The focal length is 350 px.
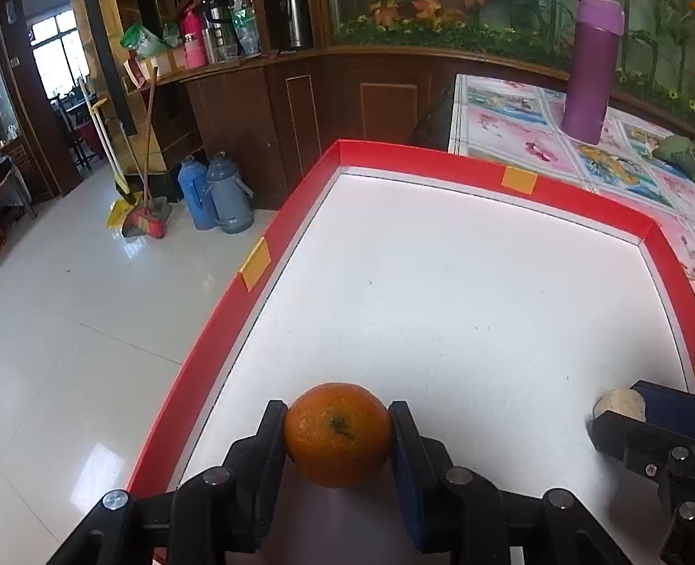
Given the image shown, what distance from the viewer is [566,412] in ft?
0.406

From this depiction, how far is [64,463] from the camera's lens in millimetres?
797

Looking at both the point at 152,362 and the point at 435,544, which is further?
the point at 152,362

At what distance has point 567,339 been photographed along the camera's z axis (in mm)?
151

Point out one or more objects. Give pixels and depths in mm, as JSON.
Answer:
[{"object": "tray", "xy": [453, 160], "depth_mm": 232}]

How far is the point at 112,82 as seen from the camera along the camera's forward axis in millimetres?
1354

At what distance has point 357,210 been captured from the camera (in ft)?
0.739

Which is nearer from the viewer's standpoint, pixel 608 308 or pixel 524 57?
pixel 608 308

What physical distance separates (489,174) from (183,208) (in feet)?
6.333

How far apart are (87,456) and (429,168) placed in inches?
50.81

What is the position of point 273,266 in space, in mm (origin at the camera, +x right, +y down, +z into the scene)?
(-38, -9, 175)

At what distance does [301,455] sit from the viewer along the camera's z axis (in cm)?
9.5

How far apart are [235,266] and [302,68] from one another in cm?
87.4

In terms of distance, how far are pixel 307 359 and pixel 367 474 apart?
0.063 meters

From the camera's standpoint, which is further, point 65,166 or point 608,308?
point 65,166

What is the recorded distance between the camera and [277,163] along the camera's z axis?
146.6 cm

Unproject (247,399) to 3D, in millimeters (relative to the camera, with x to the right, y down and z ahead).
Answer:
(-42, 48, 135)

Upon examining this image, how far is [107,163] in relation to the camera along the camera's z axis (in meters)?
2.810
